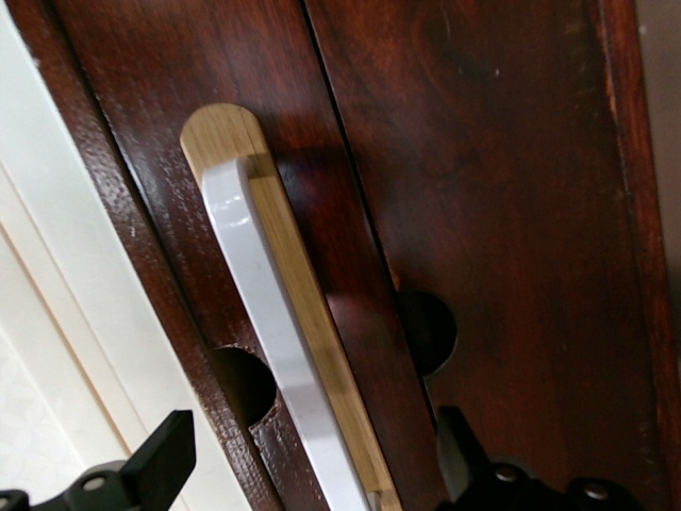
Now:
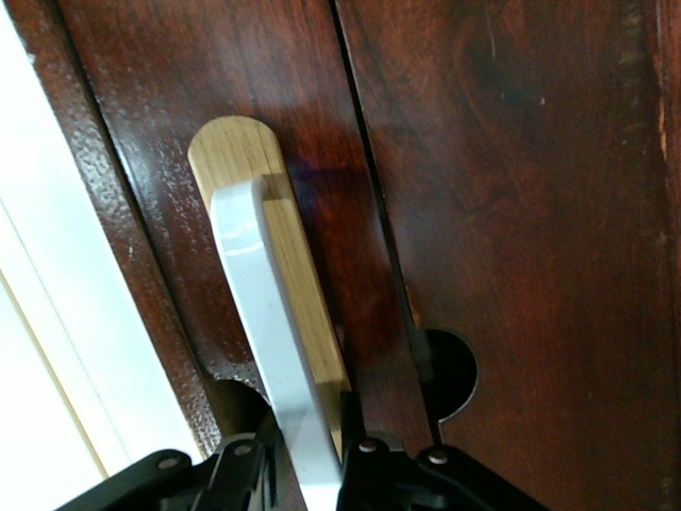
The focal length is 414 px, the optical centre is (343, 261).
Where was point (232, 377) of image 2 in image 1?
[233, 345]
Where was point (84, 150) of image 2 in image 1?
[87, 142]
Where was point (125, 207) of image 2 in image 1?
[125, 192]
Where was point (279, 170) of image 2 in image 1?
[263, 150]
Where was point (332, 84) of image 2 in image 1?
[305, 69]
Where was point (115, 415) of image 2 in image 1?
[128, 385]
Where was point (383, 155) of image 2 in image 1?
[355, 132]
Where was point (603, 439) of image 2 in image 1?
[580, 387]
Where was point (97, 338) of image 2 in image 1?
[108, 313]
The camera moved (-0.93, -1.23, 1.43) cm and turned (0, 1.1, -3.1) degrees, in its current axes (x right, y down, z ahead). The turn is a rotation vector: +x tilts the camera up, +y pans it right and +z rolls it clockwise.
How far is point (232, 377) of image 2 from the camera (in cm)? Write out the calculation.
Same point in image 1: (233, 345)
Lens distortion: small
Corrected for the turn = (233, 345) rotated by (0, -1.1, 3.1) degrees = (220, 339)
Parallax in y = 339 - 377 = -38 px
Pixels from centre = 339 - 261 = 78 px
Depth = (focal length × move down - pixels from centre × move ahead) / parallax = (414 × (-1.23) - 78 × 1.43) / (-38) = (-509.22 - 111.54) / (-38) = -620.76 / (-38) = 16.3 cm
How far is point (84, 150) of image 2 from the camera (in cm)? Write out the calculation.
Same point in image 1: (87, 142)
Lens distortion: small
Corrected for the turn = (87, 142) rotated by (0, -1.1, 3.1) degrees = (83, 127)
Parallax in y = 127 - 150 = -23 px
Pixels from centre = 127 - 261 = -134 px
Depth = (focal length × move down - pixels from centre × move ahead) / parallax = (414 × (-1.23) - (-134) × 1.43) / (-23) = (-509.22 - (-191.62)) / (-23) = -317.6 / (-23) = 13.8 cm
